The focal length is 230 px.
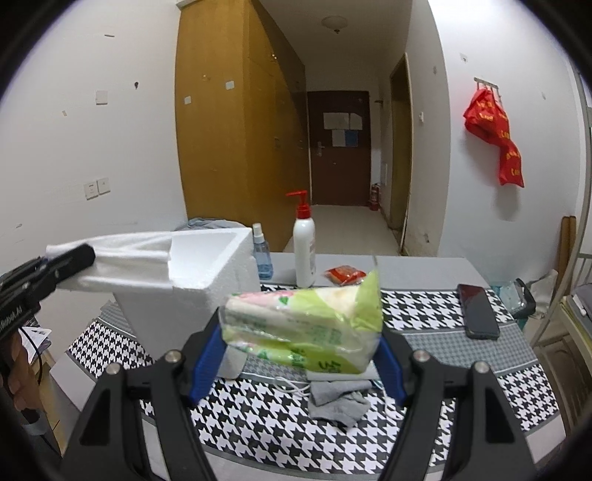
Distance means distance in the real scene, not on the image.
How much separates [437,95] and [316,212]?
2698mm

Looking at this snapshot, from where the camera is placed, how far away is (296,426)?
0.698ft

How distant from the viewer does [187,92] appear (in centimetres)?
121.8

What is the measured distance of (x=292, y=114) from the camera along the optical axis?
8.038 feet

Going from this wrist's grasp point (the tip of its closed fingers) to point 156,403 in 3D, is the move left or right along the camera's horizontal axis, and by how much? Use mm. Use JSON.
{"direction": "left", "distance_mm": 45}

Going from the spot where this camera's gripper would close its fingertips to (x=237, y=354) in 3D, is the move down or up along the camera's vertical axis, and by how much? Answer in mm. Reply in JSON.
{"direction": "down", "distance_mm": 101}

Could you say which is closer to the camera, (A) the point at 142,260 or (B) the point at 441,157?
(A) the point at 142,260

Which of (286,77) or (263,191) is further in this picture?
(286,77)

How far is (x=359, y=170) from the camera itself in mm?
3597

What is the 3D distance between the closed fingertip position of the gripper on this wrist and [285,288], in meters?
0.362

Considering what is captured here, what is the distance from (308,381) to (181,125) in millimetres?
1780

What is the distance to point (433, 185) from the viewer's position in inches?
52.06

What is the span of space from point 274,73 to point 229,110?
903 millimetres

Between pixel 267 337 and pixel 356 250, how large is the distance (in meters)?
2.335

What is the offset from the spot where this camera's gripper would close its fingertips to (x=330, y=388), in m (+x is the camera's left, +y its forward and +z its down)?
(-0.040, 0.112, 0.132)

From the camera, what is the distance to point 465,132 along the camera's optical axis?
910 millimetres

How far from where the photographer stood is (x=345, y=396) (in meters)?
0.236

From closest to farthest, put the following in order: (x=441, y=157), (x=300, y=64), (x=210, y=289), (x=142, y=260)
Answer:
1. (x=142, y=260)
2. (x=210, y=289)
3. (x=441, y=157)
4. (x=300, y=64)

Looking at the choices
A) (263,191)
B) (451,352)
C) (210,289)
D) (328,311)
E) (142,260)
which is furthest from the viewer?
(263,191)

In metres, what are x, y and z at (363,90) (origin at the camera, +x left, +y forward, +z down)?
(-1.113, 2.955, -2.685)

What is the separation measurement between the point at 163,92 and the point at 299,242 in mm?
1641

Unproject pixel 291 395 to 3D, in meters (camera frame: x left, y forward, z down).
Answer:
(0.007, 0.255, 0.189)

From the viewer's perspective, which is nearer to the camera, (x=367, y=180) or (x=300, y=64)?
(x=300, y=64)

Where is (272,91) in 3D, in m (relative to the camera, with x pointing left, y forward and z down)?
(0.220, 1.684, -1.464)

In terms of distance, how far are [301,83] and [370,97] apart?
115.8 centimetres

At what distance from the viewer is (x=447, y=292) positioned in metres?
0.416

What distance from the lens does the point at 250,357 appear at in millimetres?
317
